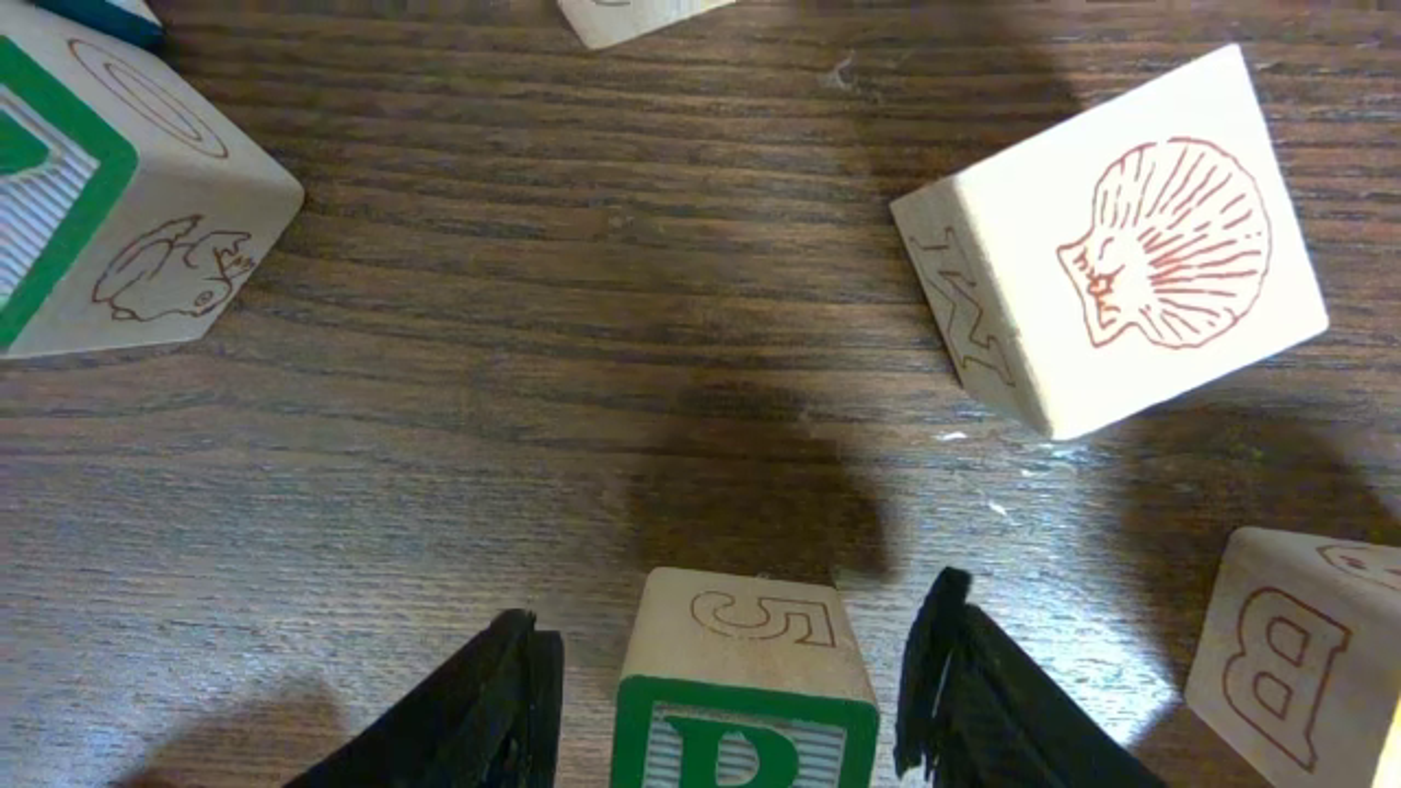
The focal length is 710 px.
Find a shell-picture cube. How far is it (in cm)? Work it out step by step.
Location: (1117, 244)
Opposite edges: (1060, 123), (1176, 395)
Apparent size = sqrt((1176 - 1060)^2 + (395 - 123)^2) = 296 px
Real size: about 3.1 cm
Depth = focal length * real size / apparent size = 710 * 3.1 / 296 = 7.4 cm
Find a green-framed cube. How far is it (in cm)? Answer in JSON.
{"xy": [110, 200], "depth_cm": 7.8}
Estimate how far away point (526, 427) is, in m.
0.111
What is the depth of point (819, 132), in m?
0.102
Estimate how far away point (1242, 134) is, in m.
0.070
